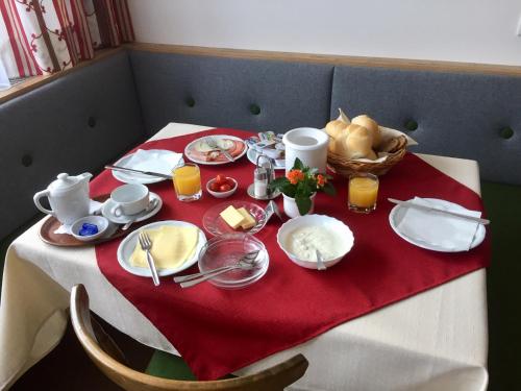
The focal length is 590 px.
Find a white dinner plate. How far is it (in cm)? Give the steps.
Location: (422, 244)
Edges: (389, 219), (484, 234)
Apparent size = √((484 − 389)² + (234 − 219)²) = 96 px
True size ≈ 19.9 cm
Distance = focal length × true size ÷ apparent size = 590 × 19.9 ÷ 96 = 122.3 cm
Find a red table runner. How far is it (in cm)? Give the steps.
Location: (284, 283)
Edges: (128, 298), (488, 236)
Apparent size = √((488 − 128)² + (298 − 236)²) = 365 px
True size ≈ 67.1 cm
Distance = focal length × true size ÷ apparent size = 590 × 67.1 ÷ 365 = 108.5 cm
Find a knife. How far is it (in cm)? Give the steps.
Location: (439, 211)
Edges: (388, 199), (489, 222)
Apparent size = √((489 − 388)² + (222 − 199)²) = 104 px
True size ≈ 21.7 cm
Distance = focal length × true size ÷ apparent size = 590 × 21.7 ÷ 104 = 123.1 cm
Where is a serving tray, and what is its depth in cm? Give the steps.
Location: (70, 239)
Edges: (39, 235), (137, 225)
Apparent size = √((137 − 39)² + (235 − 225)²) = 99 px
True size ≈ 20.3 cm
Distance = focal length × true size ÷ apparent size = 590 × 20.3 ÷ 99 = 121.0 cm
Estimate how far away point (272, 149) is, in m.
1.48
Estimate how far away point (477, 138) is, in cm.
178.0
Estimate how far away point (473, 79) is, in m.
1.72
